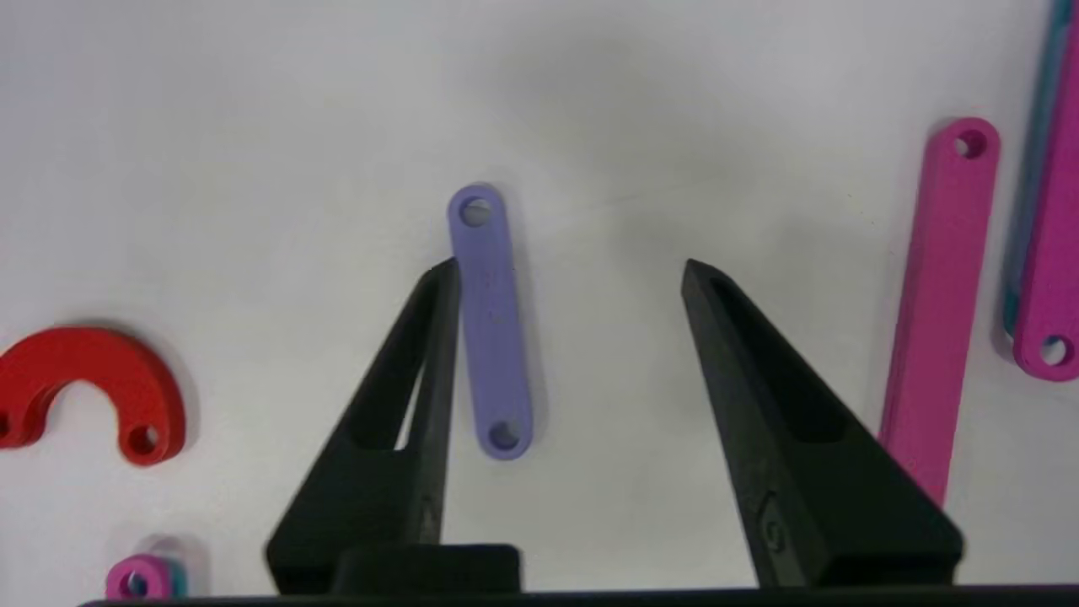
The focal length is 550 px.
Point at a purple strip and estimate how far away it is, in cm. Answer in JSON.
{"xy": [500, 397], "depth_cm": 17.1}
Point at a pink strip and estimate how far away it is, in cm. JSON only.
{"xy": [934, 323], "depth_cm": 16.4}
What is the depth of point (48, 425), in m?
0.19
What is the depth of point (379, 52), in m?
0.18
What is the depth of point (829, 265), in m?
0.17
